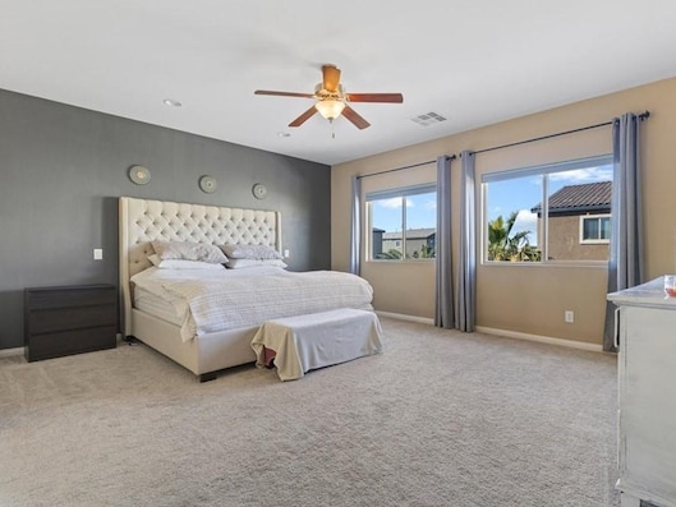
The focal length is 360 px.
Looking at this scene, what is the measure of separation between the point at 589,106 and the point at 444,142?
5.92 ft

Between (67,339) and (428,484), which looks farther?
(67,339)

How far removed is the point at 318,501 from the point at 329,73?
3.02 m

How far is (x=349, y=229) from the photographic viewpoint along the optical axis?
6323 millimetres

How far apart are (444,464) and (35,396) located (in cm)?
284

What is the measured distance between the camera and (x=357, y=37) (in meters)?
2.73

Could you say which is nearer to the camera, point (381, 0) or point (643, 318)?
point (643, 318)

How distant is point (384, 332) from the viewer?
15.0ft

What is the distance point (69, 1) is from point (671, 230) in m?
5.02

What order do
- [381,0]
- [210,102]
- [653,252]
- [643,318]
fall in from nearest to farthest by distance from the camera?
[643,318], [381,0], [653,252], [210,102]

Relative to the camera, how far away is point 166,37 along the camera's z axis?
283 centimetres

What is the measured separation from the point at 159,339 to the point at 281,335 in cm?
144

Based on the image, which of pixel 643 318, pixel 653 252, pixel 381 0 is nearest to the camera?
pixel 643 318

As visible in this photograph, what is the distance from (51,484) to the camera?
168 centimetres

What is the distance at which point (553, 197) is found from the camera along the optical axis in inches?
158

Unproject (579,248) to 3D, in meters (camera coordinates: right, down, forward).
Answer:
(2.69, -0.06, 3.82)

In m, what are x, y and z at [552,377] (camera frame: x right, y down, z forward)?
(1.77, 1.02, 2.82)

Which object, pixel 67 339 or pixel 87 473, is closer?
pixel 87 473

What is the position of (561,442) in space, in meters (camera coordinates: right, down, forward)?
(1.21, 1.02, 1.85)

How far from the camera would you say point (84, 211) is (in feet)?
14.1

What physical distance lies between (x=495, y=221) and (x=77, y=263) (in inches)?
196

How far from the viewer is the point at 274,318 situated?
3.39m

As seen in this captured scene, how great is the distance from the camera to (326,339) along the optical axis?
10.6ft
